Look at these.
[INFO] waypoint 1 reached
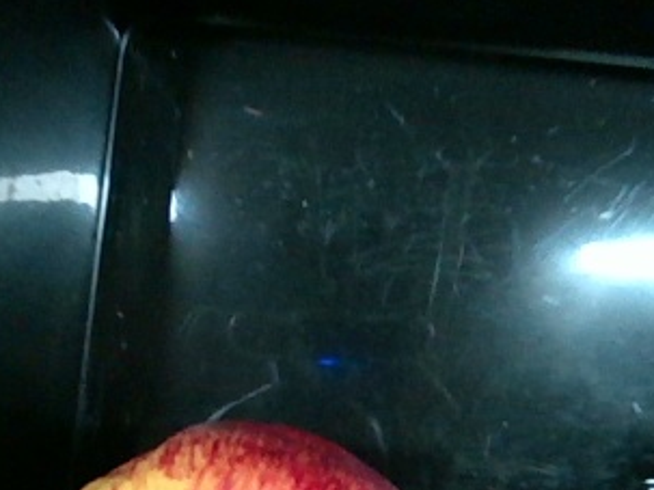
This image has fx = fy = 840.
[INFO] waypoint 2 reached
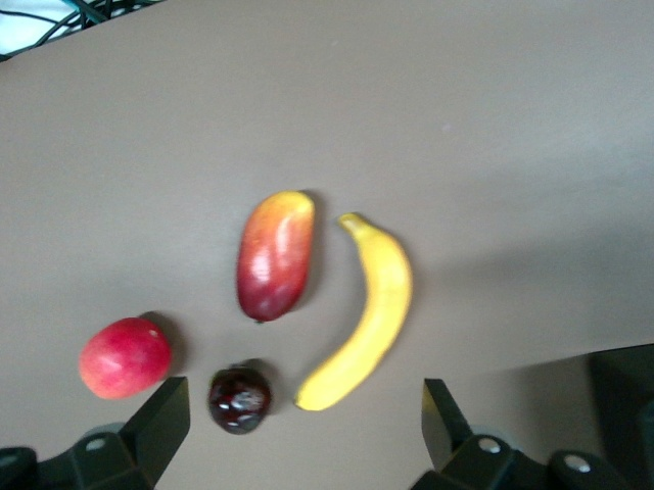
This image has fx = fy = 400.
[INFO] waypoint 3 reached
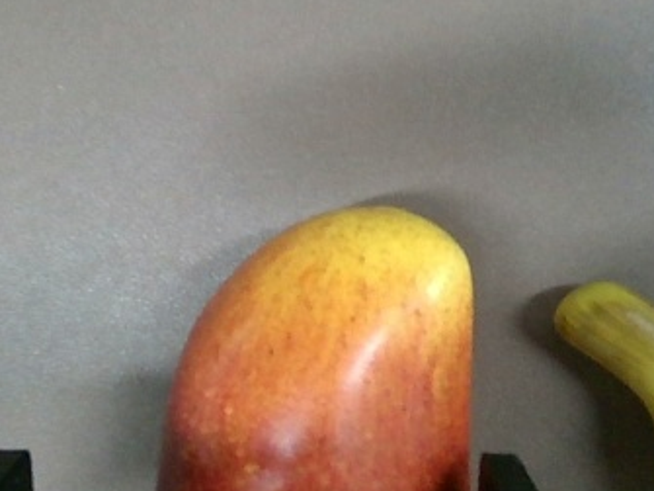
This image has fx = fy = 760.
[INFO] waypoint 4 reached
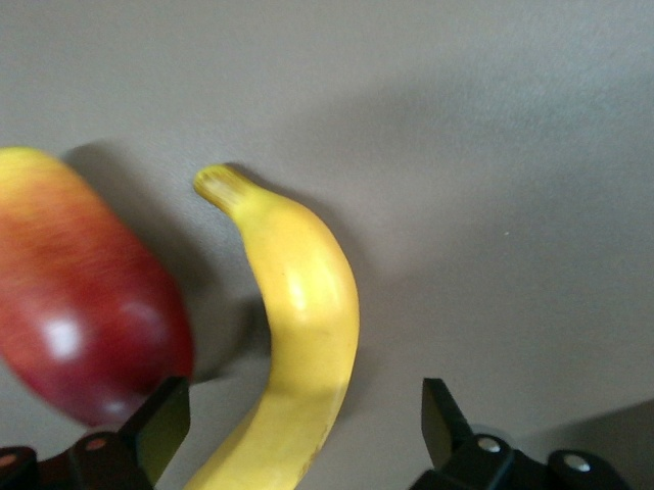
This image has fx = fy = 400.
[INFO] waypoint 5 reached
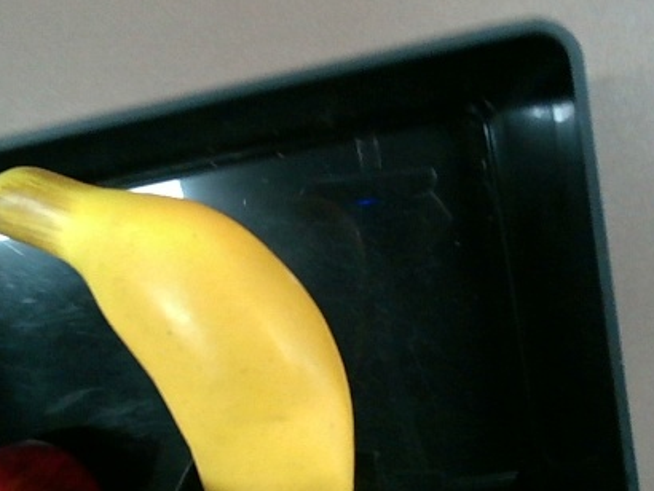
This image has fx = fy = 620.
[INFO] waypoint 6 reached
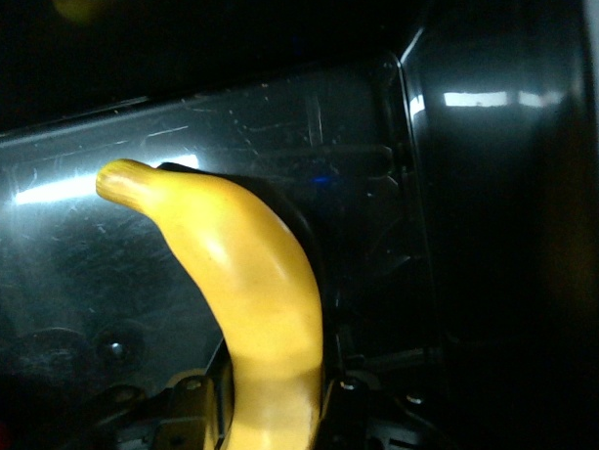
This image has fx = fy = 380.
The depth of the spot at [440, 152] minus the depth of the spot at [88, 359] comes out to -4.3 cm.
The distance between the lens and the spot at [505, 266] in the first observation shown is 21.6 cm.
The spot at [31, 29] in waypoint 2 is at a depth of 42.7 cm.
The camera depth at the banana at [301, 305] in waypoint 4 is 15.2 cm.
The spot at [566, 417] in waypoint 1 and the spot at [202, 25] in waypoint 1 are 13.8 cm apart.
